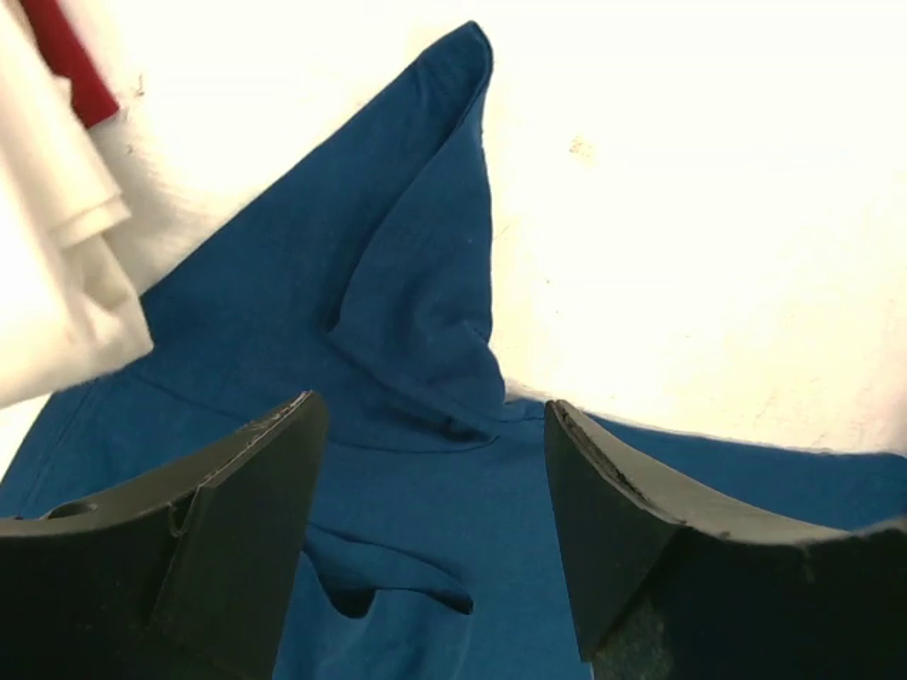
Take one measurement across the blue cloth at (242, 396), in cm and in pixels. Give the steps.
Actual size: about 19.0 cm
Edges: (33, 430), (493, 357)
Size in pixels = sqrt((493 - 33)^2 + (430 - 357)^2) = 466 px
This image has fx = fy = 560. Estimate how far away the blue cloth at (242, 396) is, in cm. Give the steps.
Depth = focal length * actual size / size in pixels = 560 * 19.0 / 466 = 22.8 cm
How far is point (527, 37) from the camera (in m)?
0.251
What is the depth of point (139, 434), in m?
0.226
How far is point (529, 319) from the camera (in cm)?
28.4
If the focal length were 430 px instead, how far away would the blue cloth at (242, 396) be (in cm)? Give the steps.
Depth = focal length * actual size / size in pixels = 430 * 19.0 / 466 = 17.5 cm
